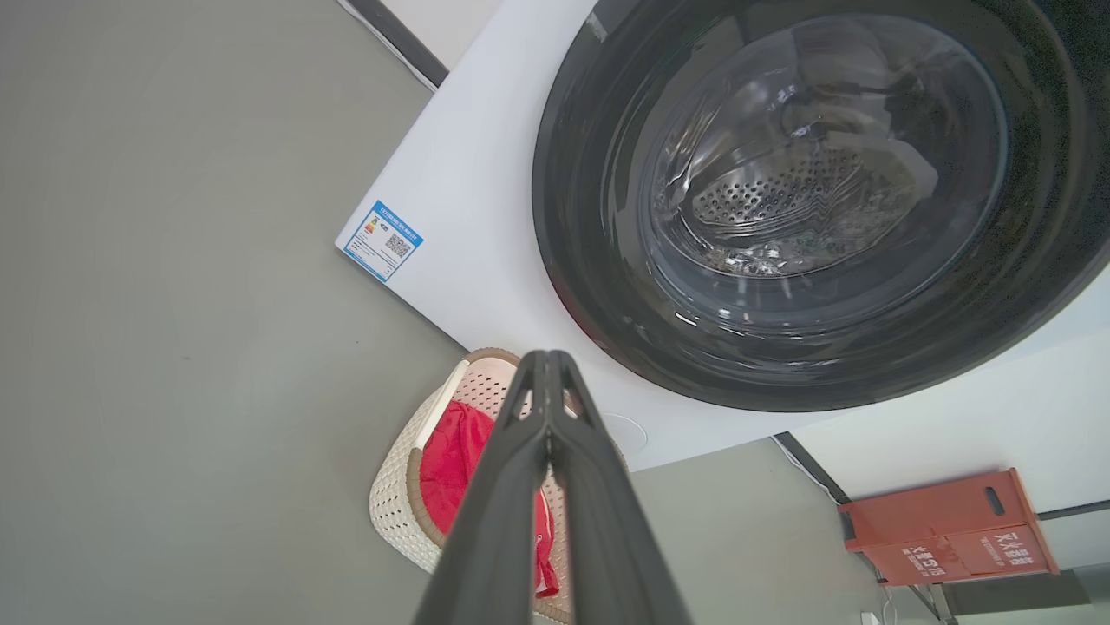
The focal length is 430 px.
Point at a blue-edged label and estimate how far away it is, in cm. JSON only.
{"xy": [383, 244], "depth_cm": 55.0}
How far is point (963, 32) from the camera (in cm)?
28.1
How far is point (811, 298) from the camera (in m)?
0.468
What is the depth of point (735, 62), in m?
0.341
